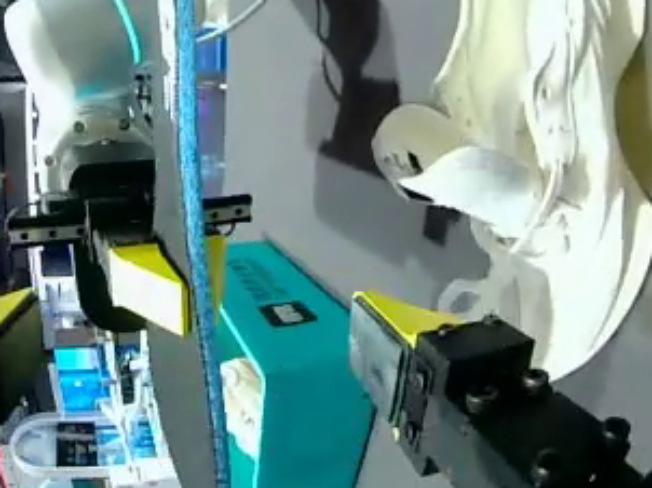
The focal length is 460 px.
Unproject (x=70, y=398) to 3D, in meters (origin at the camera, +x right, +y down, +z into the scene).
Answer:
(-3.413, 2.416, 5.576)

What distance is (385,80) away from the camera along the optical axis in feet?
1.433

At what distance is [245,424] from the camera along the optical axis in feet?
1.982

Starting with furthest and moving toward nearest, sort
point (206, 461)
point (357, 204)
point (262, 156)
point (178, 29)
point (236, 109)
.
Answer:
point (236, 109)
point (262, 156)
point (357, 204)
point (206, 461)
point (178, 29)

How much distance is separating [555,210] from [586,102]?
49mm

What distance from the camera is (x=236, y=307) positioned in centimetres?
53.3

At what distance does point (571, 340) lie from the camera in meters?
0.228

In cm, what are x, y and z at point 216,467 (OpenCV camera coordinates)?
(-3.2, 8.0, 14.5)

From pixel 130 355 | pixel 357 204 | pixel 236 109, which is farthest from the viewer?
pixel 130 355

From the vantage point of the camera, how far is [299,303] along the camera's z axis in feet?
1.847

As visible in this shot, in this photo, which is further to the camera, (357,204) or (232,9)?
(232,9)

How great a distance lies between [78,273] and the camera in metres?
0.236

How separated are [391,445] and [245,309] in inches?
9.36

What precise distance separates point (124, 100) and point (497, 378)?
1.157 ft

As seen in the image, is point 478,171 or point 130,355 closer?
point 478,171

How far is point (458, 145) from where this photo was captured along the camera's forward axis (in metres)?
0.213

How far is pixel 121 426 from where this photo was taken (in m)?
4.893

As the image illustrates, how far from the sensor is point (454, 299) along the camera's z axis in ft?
0.828

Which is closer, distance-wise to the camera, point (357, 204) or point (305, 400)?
point (305, 400)

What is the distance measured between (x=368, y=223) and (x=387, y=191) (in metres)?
0.051

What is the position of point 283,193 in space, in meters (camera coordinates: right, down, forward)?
(-0.064, -0.077, 0.693)

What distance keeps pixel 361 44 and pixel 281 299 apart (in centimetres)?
31.6

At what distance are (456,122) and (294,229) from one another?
0.467 m
